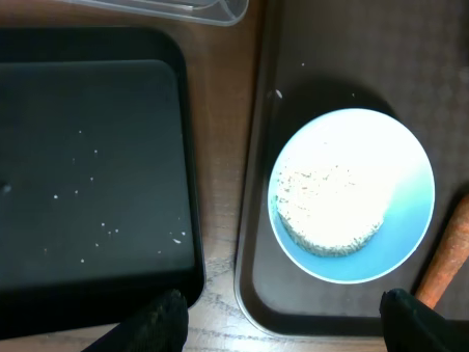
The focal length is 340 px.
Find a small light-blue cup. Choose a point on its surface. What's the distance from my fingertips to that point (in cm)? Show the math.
Where the fingertips would meet: pixel (278, 306), depth ~ 9.5 cm
Small light-blue cup: pixel (358, 268), depth ~ 25.9 cm
Forward = object depth - fingertip depth = 25.9 - 9.5 = 16.4 cm
Right of the fingertips ~ 6.0 cm
Down from the fingertips ~ 2.9 cm
Distance = sqrt(forward**2 + right**2 + down**2) = sqrt(16.4**2 + 6.0**2 + 2.9**2) = 17.7 cm
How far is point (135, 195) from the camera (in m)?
0.249
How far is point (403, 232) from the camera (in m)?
0.255
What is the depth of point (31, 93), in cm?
23.1
